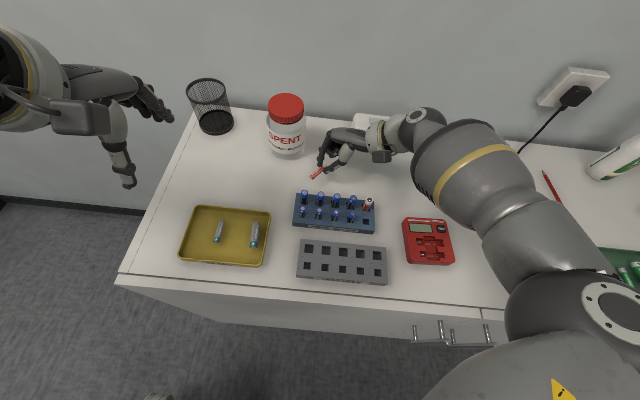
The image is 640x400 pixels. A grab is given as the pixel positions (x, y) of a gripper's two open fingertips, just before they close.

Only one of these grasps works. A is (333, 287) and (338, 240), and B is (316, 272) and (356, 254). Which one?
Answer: A

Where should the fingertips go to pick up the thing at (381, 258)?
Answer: [[340, 288], [342, 241]]

